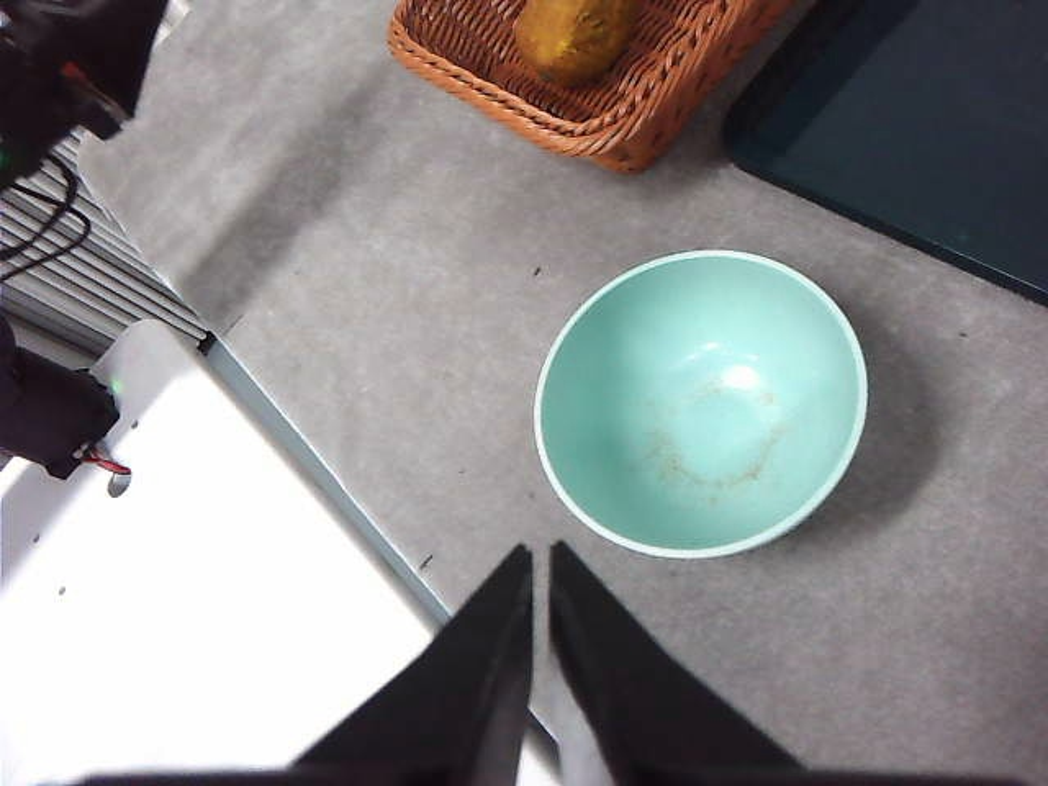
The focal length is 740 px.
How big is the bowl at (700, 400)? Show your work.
Real size ≈ 12.2 cm
Opposite edges: (536, 403), (865, 403)
Size in pixels = 865 - 536 = 329 px
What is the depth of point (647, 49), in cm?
40.6
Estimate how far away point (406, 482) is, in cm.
36.9
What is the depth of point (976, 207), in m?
0.30
